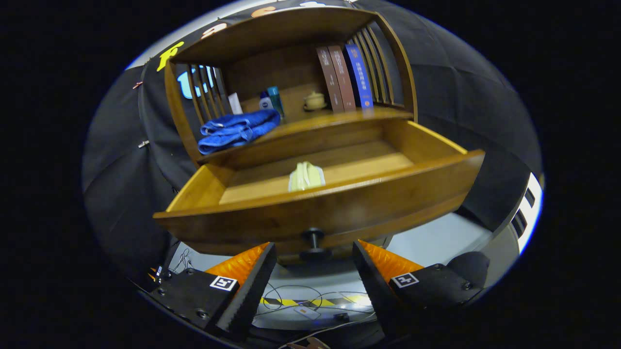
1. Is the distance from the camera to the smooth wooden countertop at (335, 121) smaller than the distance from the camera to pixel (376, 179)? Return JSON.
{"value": false}
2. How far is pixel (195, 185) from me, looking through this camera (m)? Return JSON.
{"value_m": 0.274}
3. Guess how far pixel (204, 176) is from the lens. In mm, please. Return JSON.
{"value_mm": 313}
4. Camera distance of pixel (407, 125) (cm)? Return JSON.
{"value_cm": 29.6}
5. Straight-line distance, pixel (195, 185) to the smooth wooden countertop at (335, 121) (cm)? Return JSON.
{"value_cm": 34.0}
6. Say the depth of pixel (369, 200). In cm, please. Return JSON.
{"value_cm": 14.5}
